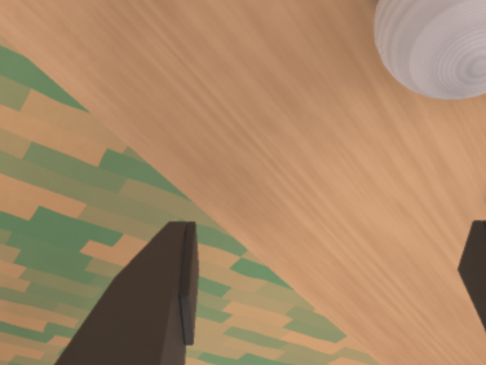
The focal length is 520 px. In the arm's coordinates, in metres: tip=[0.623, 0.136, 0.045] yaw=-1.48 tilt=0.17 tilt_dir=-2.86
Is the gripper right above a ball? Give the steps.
Ball: pixel (458, 21)
Spot straight below the gripper: (297, 81)
Offset right in the image ~ 0.030 m
Offset up in the image ~ 0.042 m
Image right, in the arm's axes = (cos(yaw), sin(yaw)) = (cos(-1.48), sin(-1.48)) = (0.091, -0.996)
Image up, in the arm's axes = (-sin(yaw), cos(yaw)) = (0.996, 0.091)
Move = offset right * image right + offset up * image up = 0.030 * (0.091, -0.996) + 0.042 * (0.996, 0.091) = (0.045, -0.026) m
Goal = tip + move = (0.623, 0.136) + (0.045, -0.026) = (0.668, 0.110) m
Length of the move = sqrt(0.045**2 + (-0.026)**2) = 0.052 m
Lined up (within 0.02 m)? 0.052 >= 0.02, so no
